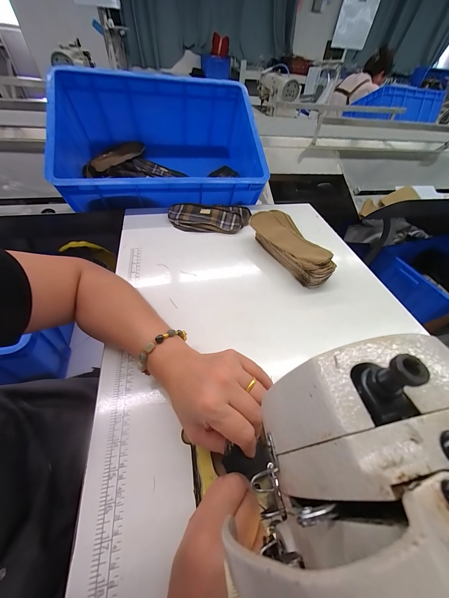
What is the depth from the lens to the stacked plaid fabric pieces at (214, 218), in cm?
53.3
